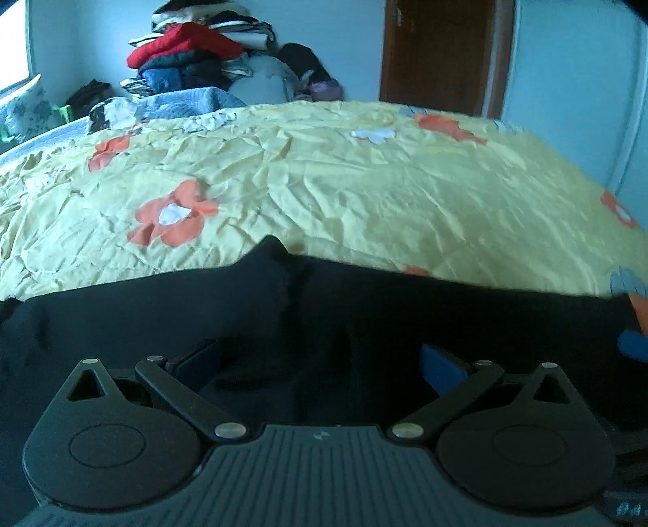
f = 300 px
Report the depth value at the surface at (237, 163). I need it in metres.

Around 0.307 m.

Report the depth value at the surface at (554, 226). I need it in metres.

Around 0.227 m.

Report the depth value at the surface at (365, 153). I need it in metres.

Around 0.320 m.

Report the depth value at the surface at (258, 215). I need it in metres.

Around 0.235 m.

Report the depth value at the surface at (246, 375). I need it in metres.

Around 0.129 m.

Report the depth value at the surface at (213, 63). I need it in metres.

Around 1.292 m.

